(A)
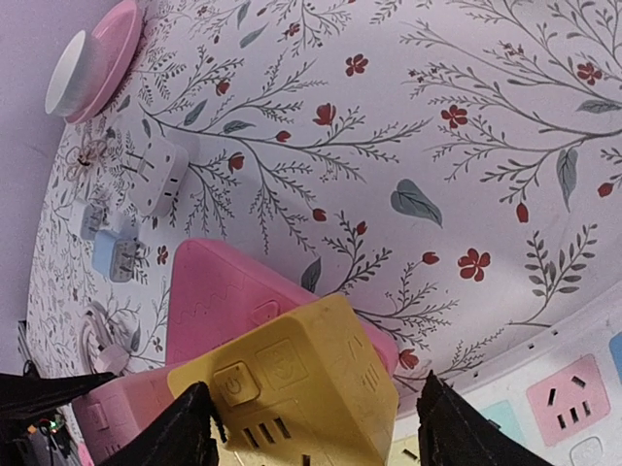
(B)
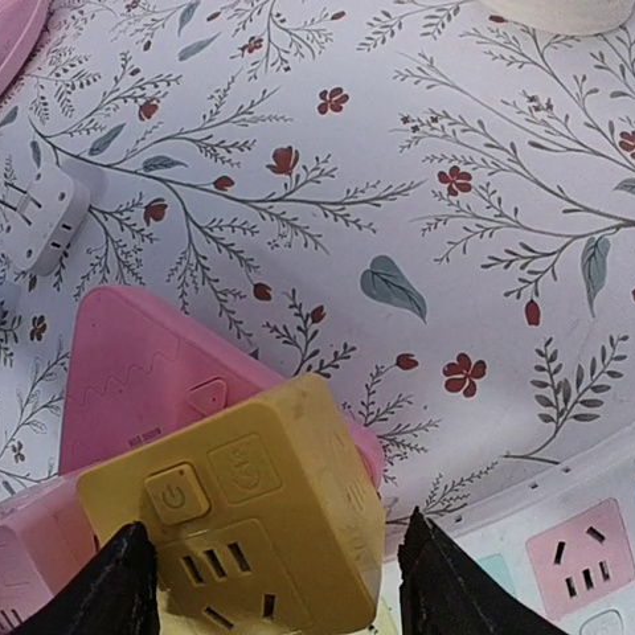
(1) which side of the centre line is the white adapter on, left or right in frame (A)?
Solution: Left
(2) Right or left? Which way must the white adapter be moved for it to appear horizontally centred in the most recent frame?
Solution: Right
